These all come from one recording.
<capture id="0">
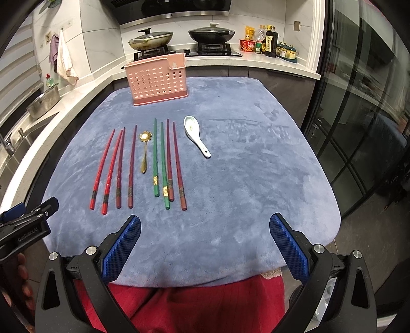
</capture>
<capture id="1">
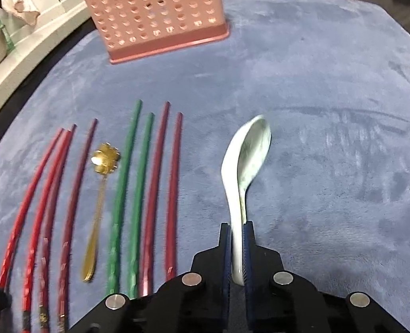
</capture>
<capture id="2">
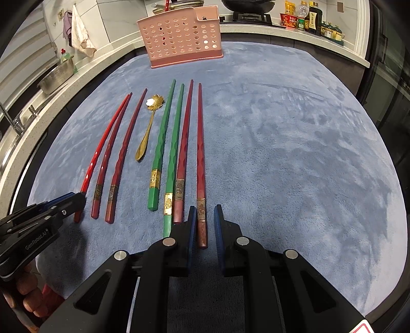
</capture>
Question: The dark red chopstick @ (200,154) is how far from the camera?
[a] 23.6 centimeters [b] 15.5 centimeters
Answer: [b]

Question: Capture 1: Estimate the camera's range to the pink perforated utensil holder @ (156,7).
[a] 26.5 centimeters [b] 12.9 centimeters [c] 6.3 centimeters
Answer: [a]

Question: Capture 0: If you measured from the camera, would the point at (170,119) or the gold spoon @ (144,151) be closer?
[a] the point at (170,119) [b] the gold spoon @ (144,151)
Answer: [b]

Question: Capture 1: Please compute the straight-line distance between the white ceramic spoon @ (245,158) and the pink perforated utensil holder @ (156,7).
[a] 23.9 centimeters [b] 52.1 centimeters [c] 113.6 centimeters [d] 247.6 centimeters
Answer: [a]

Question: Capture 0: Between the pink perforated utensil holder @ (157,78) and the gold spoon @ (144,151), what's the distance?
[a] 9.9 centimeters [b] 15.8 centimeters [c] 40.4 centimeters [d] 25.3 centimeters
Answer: [d]

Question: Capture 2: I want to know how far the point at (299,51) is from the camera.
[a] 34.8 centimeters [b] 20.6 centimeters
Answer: [a]

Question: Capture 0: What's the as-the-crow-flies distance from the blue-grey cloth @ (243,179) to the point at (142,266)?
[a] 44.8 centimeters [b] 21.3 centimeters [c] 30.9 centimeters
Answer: [b]

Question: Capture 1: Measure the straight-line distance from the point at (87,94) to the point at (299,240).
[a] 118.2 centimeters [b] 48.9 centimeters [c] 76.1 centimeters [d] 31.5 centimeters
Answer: [d]

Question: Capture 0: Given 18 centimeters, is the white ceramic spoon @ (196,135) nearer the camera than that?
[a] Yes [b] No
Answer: [b]

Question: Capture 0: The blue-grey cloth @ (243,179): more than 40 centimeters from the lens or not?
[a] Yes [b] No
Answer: [b]

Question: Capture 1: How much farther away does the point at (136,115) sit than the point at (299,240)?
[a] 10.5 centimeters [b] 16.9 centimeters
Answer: [a]

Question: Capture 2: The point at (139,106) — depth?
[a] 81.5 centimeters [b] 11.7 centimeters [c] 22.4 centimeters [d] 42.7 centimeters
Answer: [c]

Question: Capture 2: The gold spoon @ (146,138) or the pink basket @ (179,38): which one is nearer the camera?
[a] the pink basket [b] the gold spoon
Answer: [b]

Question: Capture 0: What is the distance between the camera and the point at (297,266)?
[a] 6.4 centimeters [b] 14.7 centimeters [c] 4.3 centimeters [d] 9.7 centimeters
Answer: [a]

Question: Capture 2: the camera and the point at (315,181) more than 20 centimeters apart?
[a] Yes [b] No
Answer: [b]

